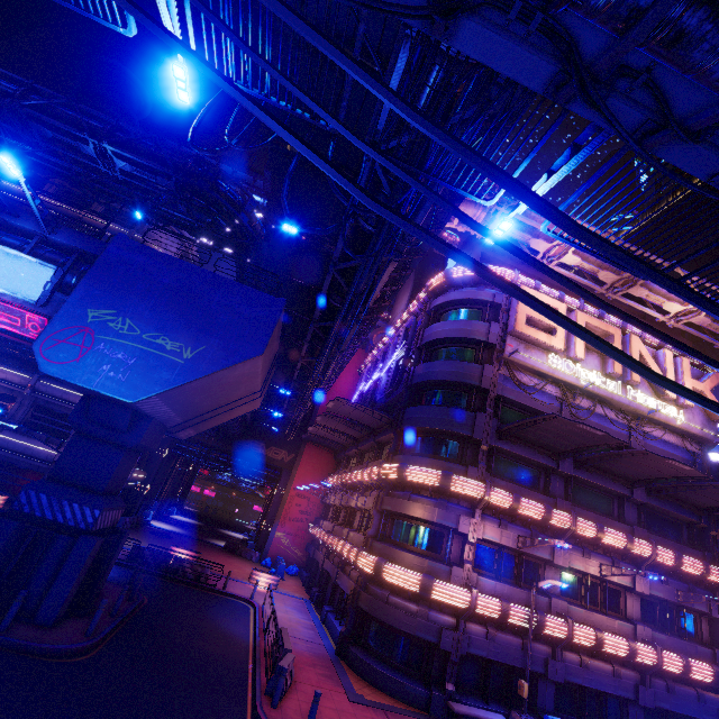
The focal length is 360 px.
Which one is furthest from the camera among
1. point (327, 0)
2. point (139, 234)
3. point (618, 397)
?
point (139, 234)

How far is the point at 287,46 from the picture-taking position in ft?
39.3

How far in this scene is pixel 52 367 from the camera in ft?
41.0

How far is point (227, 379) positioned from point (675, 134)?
1515 centimetres

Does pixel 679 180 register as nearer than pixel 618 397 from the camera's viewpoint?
Yes

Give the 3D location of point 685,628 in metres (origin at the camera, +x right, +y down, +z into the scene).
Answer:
(17.26, 14.23, 19.02)

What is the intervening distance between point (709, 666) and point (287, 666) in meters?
21.0

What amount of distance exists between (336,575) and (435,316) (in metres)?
18.5

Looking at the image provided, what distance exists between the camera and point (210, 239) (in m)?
31.6

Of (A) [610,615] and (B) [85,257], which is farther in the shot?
(A) [610,615]

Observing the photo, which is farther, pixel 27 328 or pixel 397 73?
pixel 27 328

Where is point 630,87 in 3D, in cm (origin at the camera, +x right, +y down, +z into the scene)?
(376, -378, 499)

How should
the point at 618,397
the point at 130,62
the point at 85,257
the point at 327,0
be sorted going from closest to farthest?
the point at 327,0 → the point at 85,257 → the point at 618,397 → the point at 130,62

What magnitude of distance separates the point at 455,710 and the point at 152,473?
3436 cm

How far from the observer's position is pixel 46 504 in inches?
531

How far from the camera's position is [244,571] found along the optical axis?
1169 inches

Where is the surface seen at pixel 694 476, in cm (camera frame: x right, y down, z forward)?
(1664, 583, 1784)

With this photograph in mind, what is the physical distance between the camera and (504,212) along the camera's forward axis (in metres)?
20.5

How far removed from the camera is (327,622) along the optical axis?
21.6 meters

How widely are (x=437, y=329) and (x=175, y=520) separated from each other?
42886 millimetres

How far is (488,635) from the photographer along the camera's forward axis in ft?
52.9

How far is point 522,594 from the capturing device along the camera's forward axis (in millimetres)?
17234

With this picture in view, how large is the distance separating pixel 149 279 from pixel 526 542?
20.7m
